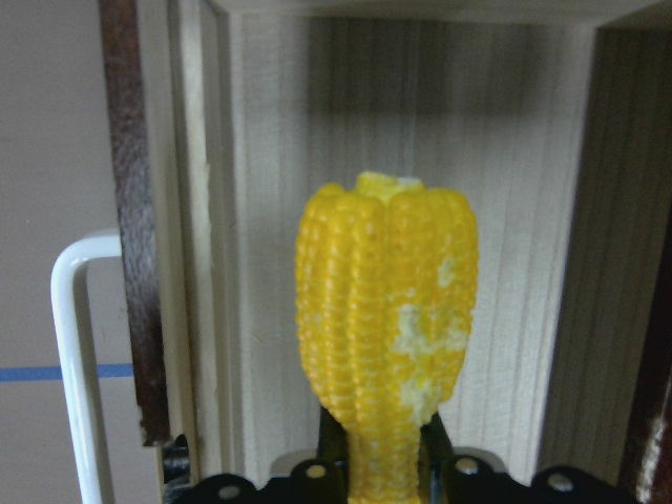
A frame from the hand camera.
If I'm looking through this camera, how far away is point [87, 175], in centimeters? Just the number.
30.0

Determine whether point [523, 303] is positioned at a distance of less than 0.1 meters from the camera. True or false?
false

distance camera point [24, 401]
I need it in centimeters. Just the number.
33.2

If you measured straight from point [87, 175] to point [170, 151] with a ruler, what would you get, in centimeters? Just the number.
19.2

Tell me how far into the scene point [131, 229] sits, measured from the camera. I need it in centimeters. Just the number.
12.7

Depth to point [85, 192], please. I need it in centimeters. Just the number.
30.3

